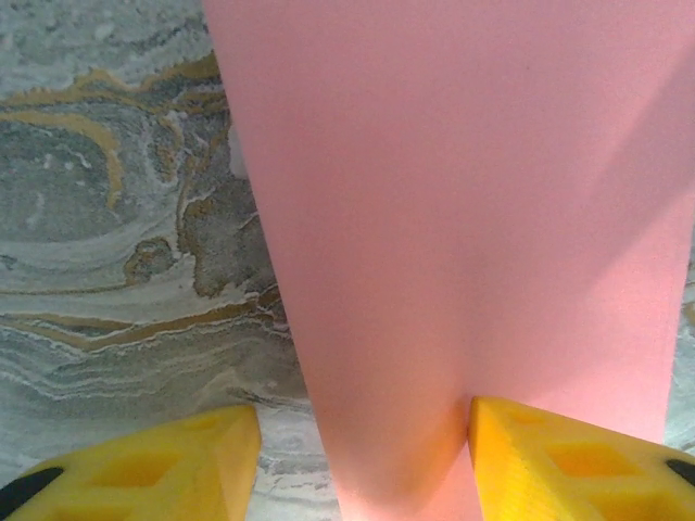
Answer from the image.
Please give distance of the spot at (253, 139) from the spot at (624, 429). In millimeters, please. Answer in a sentence.

The distance is about 117 millimetres.

Please give distance of the spot at (236, 321) from the spot at (377, 180). In millimeters, please. Answer in a sentence.

The distance is about 38 millimetres.

Please give distance of the spot at (409, 142) from the spot at (224, 60). In millimeters, please. Answer in a sentence.

The distance is about 34 millimetres.

How far is the spot at (409, 142) from where the picture was taken, in millimeters? Tell me briefly.

Approximately 76 millimetres.

From where this photo was taken, how far away is the spot at (624, 429), in millimeters? Tell me briefly.

Close to 112 millimetres.

distance camera the spot at (299, 293)
In millimeters, please. Answer in a sentence.

I'd say 83 millimetres.

What's the depth of the spot at (236, 321) in this frame, in millimeters? Tell me briefly.

Close to 83 millimetres.

